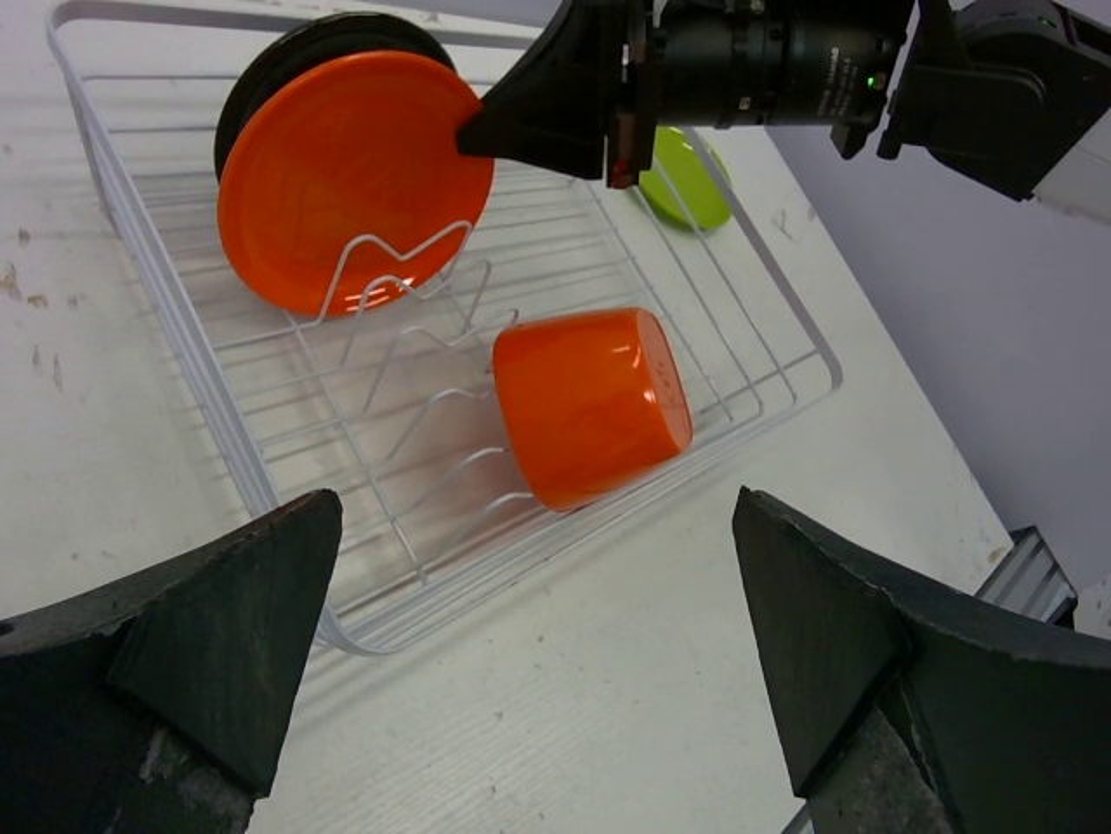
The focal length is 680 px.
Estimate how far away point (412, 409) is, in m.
0.42
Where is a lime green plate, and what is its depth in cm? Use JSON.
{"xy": [677, 157], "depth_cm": 69.9}
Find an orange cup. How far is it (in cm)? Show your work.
Position in the image: (592, 398)
Opposite edges: (569, 317), (617, 488)
Size in the image = √((617 − 569)² + (488 − 317)²) = 178 px
Real size ≈ 9.3 cm
Depth = focal length × real size ÷ size in the image = 680 × 9.3 ÷ 178 = 35.5 cm
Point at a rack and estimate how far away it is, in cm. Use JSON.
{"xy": [372, 403], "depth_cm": 41.0}
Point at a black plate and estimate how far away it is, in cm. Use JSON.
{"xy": [337, 35], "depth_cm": 32.1}
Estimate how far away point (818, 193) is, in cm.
87.0
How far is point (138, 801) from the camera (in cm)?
8.2
